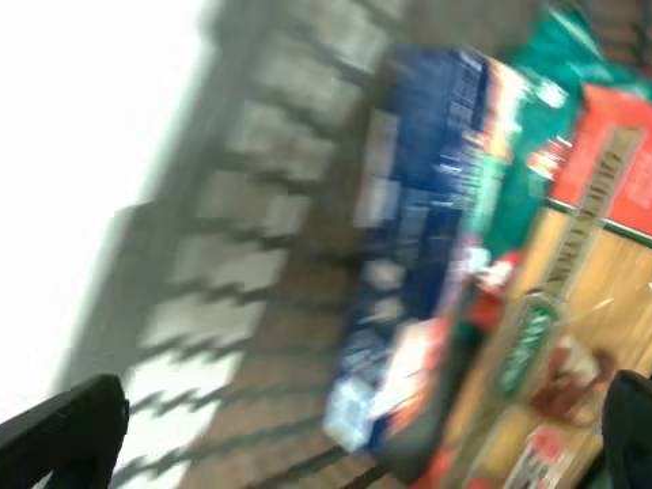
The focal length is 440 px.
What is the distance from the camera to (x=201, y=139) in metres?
0.217

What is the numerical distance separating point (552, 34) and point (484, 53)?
4.4 cm

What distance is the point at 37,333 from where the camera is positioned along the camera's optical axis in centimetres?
20.6

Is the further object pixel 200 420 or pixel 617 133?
pixel 200 420

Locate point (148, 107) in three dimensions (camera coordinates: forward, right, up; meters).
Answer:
(0.200, -0.080, 0.061)

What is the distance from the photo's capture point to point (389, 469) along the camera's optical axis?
0.356 m

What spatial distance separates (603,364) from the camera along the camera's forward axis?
0.805 ft

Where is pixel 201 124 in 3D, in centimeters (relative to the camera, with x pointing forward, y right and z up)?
(21.5, -6.0, 5.8)

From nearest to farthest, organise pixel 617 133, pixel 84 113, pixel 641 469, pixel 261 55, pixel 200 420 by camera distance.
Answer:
pixel 641 469
pixel 84 113
pixel 261 55
pixel 617 133
pixel 200 420

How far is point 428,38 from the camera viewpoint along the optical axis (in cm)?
27.9

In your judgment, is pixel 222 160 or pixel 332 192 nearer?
pixel 222 160

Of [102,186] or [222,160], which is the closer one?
[102,186]

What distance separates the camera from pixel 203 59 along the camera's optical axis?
0.205m

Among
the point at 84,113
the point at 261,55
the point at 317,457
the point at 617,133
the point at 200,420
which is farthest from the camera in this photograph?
the point at 317,457

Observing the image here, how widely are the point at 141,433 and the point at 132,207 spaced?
0.435 feet

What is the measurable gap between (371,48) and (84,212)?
0.178m

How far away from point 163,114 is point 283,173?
73 millimetres

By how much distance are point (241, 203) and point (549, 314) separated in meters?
0.193

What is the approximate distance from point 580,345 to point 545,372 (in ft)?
0.089

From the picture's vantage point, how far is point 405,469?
35.2cm

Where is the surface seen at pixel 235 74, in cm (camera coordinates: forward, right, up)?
(21.5, -4.4, 8.3)

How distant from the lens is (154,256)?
0.224 metres

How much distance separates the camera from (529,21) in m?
0.304
